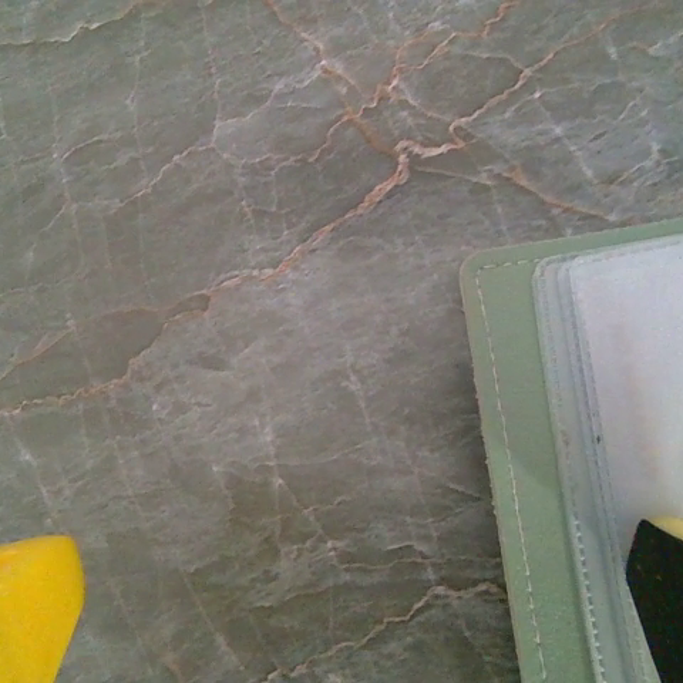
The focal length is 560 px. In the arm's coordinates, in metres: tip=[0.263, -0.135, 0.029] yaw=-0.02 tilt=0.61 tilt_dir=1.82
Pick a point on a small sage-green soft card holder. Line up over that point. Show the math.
Small sage-green soft card holder: at (549, 605)
Going straight down, the gripper lands at: (373, 527)
Offset right in the picture ≈ 0.032 m
Offset up in the picture ≈ -0.011 m
Picture right, in the arm's axes = (cos(yaw), sin(yaw)) = (cos(-0.02), sin(-0.02)) = (1.000, -0.020)
Picture up, in the arm's axes = (-sin(yaw), cos(yaw)) = (0.020, 1.000)
Move = offset right × picture right + offset up × picture up = 0.032 × (1.000, -0.020) + (-0.011) × (0.020, 1.000) = (0.032, -0.012) m
Target = tip + move = (0.263, -0.135) + (0.032, -0.012) = (0.295, -0.147) m
Length of the move = √(0.032² + (-0.012)²) = 0.034 m
Lined up to begin with (within 0.02 m)? 0.034 ≥ 0.02, so no
